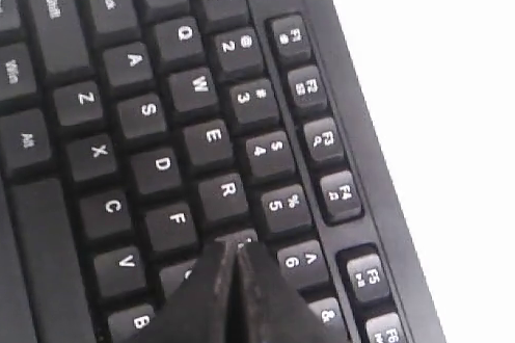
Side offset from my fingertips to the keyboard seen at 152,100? From here, 0.027 m to the left.
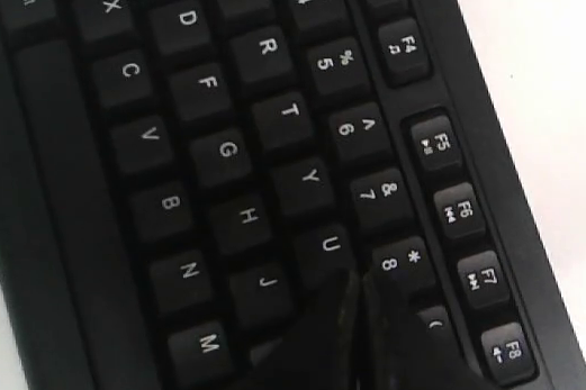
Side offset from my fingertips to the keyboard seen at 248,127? From here, 0.030 m to the left.
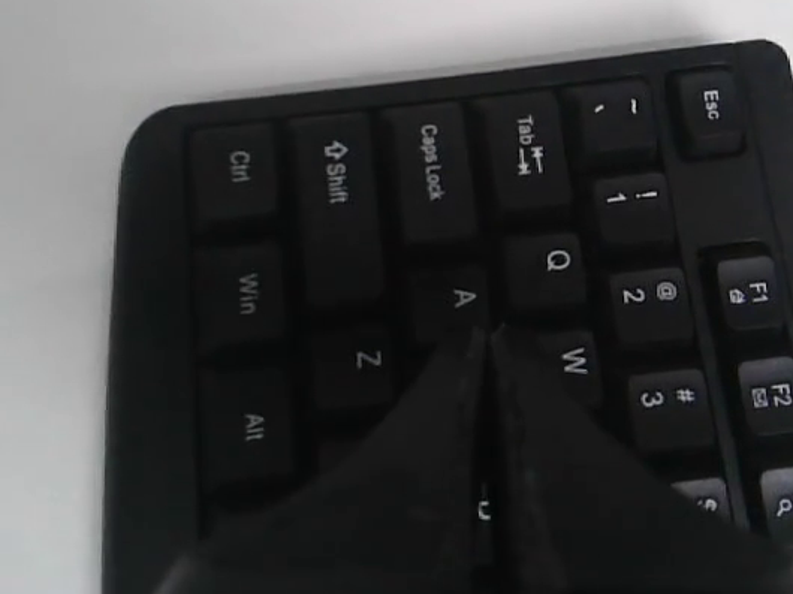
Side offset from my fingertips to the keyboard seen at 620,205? From here, 0.027 m to the right.
